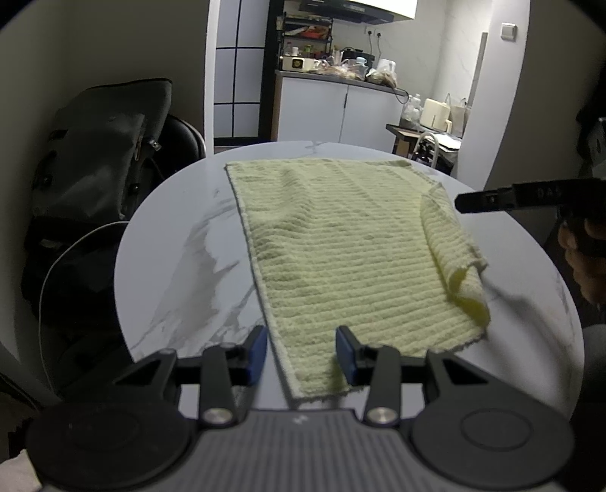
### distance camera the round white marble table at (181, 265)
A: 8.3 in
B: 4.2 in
A

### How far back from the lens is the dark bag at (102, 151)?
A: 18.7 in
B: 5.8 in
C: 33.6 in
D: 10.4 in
A

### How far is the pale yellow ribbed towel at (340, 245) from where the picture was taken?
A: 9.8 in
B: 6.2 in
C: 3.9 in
A

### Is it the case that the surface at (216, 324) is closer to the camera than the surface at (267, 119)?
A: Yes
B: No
A

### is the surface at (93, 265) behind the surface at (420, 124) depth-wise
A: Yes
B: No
B

